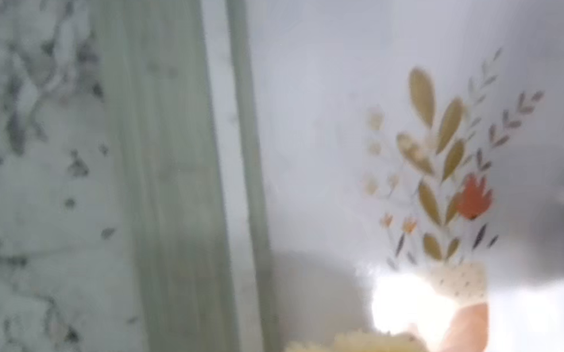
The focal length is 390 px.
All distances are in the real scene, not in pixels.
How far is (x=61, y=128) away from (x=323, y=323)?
2.84 inches

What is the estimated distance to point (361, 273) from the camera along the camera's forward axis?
9.6 centimetres

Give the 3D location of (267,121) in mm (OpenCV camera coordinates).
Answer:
(-2, -11, 94)

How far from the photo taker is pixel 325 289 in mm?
95

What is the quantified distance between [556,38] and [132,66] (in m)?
0.104

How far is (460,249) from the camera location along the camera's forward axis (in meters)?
0.097

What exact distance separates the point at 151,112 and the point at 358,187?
4.7cm

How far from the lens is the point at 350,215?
9.6 centimetres

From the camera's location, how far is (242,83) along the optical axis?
0.089 metres

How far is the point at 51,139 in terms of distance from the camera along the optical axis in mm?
100

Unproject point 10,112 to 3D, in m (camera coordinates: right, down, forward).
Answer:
(-0.056, -0.012, 0.100)

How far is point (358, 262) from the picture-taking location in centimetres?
9.6

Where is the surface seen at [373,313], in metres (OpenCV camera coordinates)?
(0.024, 0.034, 0.094)

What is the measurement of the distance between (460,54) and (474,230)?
0.145ft

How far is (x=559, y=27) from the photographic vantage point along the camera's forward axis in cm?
9.6

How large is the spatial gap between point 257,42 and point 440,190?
0.185 ft

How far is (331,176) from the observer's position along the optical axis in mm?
96

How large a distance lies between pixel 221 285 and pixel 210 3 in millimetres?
52
